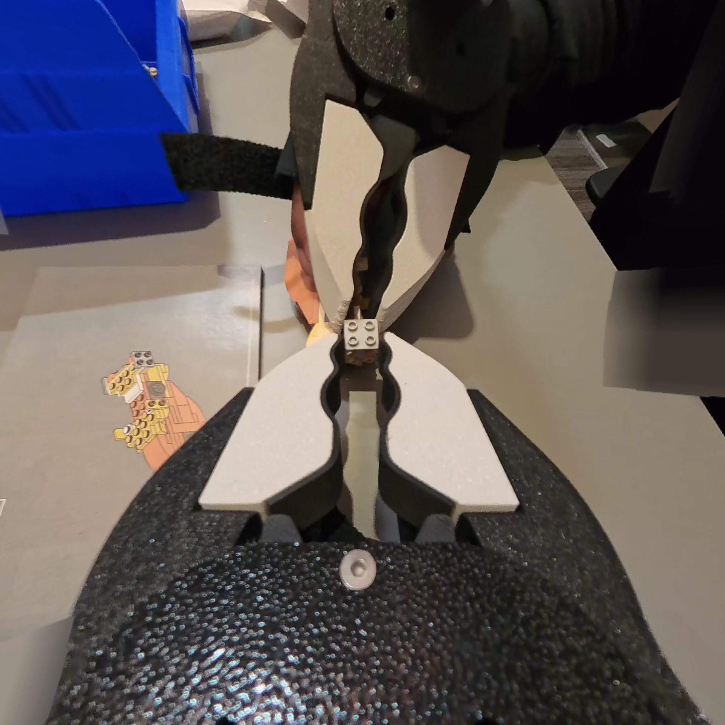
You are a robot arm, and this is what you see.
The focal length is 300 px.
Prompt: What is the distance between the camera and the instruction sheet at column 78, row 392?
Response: 15.4 cm

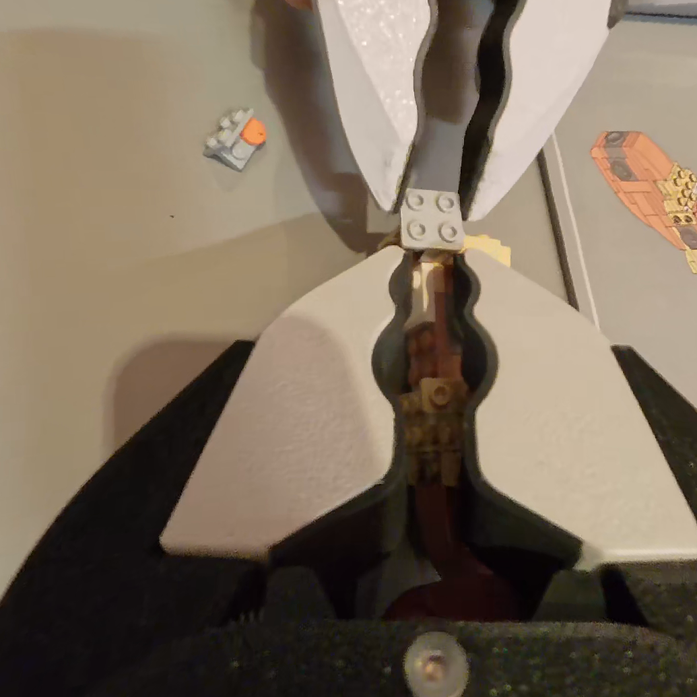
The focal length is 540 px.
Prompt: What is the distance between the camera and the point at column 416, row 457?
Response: 13.1 cm

